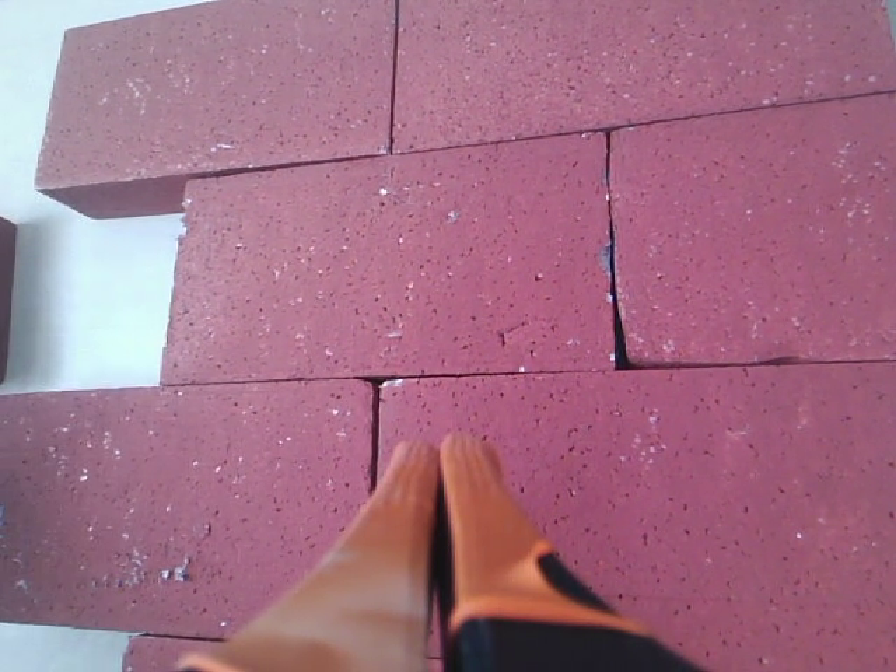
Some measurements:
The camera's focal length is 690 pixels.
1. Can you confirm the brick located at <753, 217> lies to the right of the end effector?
yes
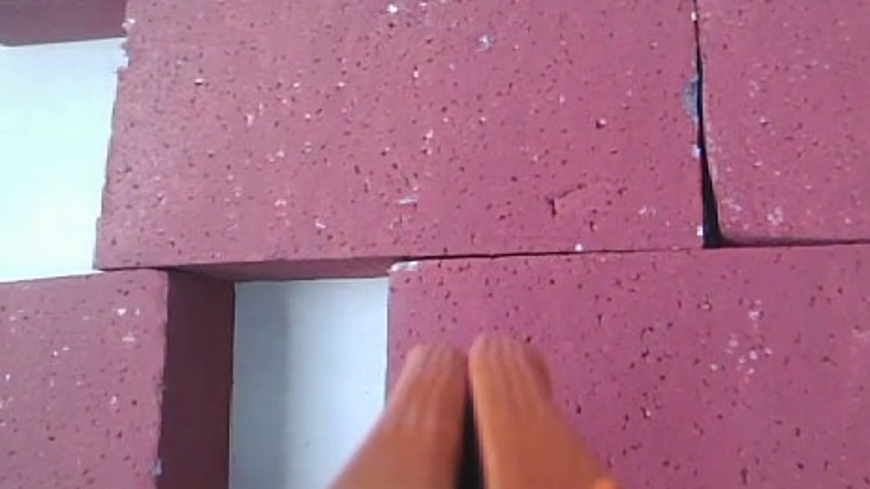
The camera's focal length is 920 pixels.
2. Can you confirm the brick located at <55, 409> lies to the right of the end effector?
no
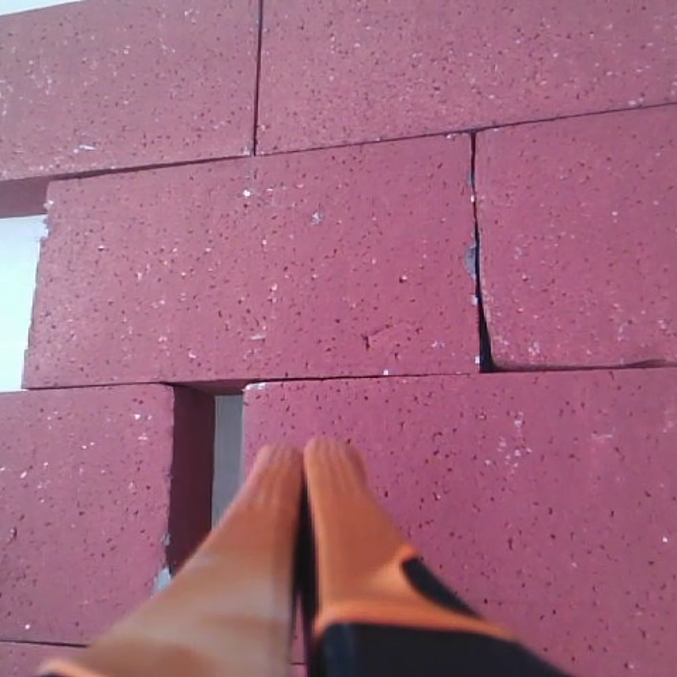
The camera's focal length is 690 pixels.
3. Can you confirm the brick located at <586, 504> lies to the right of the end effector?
yes
